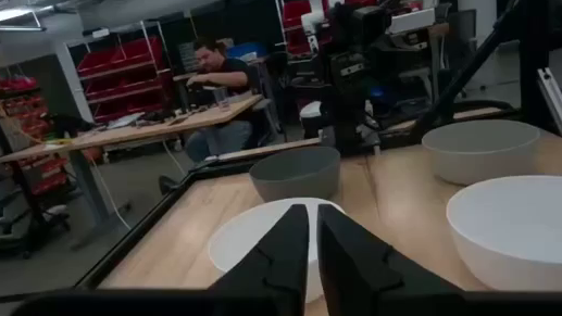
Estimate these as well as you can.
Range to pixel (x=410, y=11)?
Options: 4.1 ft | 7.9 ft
7.9 ft
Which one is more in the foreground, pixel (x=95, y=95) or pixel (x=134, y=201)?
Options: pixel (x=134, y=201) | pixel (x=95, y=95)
pixel (x=134, y=201)
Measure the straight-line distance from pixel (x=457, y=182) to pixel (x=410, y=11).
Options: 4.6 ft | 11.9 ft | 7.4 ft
7.4 ft
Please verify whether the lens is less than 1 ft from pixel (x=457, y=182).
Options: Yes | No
No
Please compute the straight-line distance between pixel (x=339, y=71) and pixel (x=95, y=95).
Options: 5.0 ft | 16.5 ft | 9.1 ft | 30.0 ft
16.5 ft
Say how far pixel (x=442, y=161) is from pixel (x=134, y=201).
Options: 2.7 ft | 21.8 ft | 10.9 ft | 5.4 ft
10.9 ft
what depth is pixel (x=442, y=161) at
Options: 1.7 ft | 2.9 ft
1.7 ft
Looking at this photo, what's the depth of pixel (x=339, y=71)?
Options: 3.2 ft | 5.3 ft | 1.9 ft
1.9 ft
